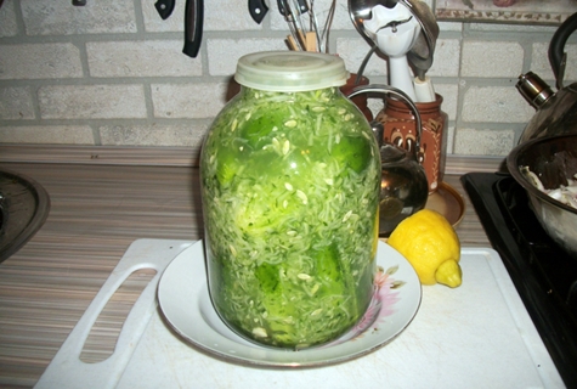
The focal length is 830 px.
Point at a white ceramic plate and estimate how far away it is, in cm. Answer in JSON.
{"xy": [236, 348], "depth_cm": 69.1}
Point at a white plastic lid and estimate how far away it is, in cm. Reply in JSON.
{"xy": [290, 71], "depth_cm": 64.3}
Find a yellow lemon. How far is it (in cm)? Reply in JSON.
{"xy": [429, 247], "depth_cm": 81.2}
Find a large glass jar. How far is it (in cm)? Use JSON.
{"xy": [290, 202], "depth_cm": 65.4}
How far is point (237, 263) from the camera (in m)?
0.69
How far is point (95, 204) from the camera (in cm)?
104.1
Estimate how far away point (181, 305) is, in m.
0.74
